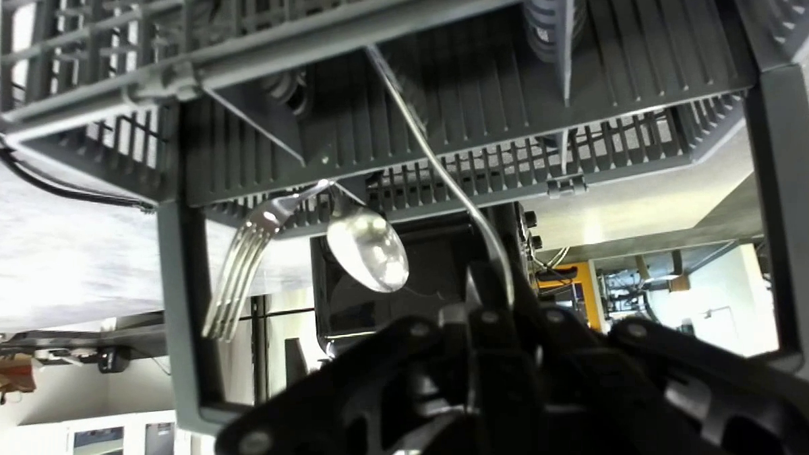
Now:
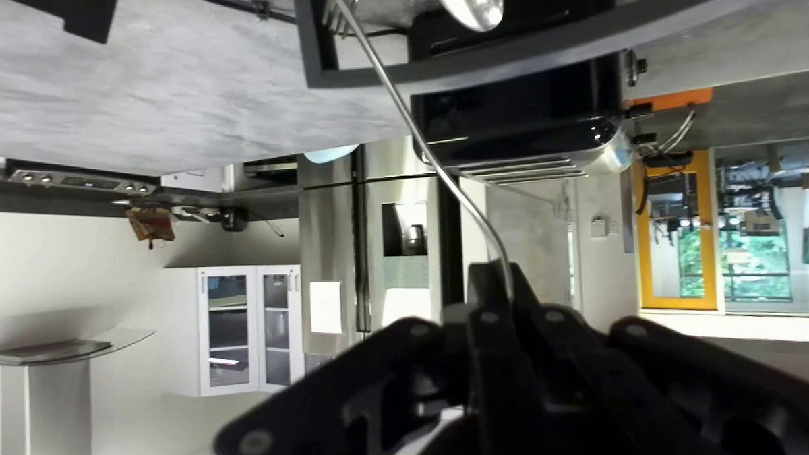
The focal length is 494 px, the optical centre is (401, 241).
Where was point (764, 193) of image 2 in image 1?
[639, 297]
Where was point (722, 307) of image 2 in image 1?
hidden
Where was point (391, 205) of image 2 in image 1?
[295, 340]
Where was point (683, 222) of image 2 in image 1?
hidden
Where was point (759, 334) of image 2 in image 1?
hidden
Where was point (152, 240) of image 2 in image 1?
[5, 394]
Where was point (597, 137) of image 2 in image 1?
hidden
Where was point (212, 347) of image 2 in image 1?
out of view
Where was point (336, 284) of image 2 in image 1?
hidden
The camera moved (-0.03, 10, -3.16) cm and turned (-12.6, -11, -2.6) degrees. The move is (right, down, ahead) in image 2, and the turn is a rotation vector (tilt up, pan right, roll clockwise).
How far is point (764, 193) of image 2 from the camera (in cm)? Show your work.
Same point in image 1: (639, 297)
Lens distortion: small
With the camera's turn undone = (639, 297) rotated by (12.6, 11, 2.6) degrees = (768, 202)
Shift in y = 202 − 193 = 9 px, too small to triangulate
Estimated depth ≈ 445.1 cm
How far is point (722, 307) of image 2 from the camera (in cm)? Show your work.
Same point in image 1: hidden, so can't triangulate
Estimated depth ≈ 455.0 cm
